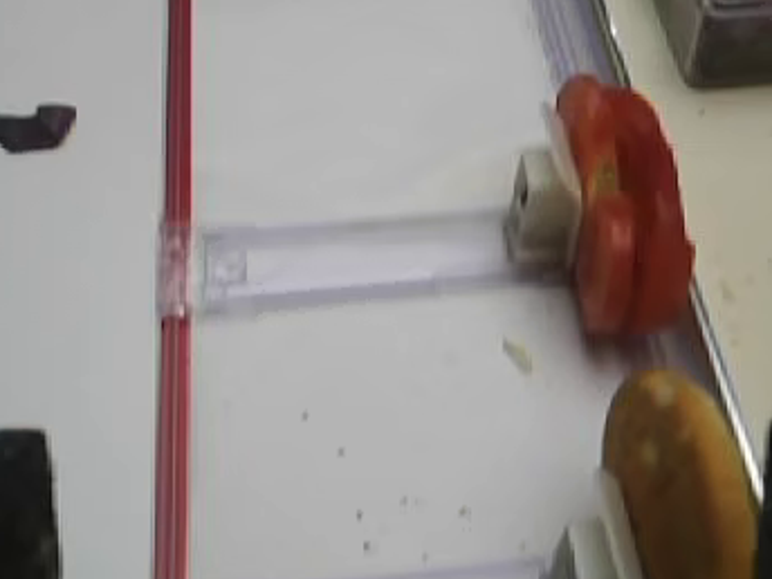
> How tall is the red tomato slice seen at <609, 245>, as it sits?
5.6 centimetres
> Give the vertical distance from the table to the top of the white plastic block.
4.6 centimetres
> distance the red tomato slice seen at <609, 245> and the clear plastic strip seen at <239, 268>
14.1 centimetres
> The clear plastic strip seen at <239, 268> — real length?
11.9 centimetres
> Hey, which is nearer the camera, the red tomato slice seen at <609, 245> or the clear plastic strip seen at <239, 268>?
the red tomato slice
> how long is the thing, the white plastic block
4.5 centimetres
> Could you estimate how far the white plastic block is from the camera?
39.4 centimetres
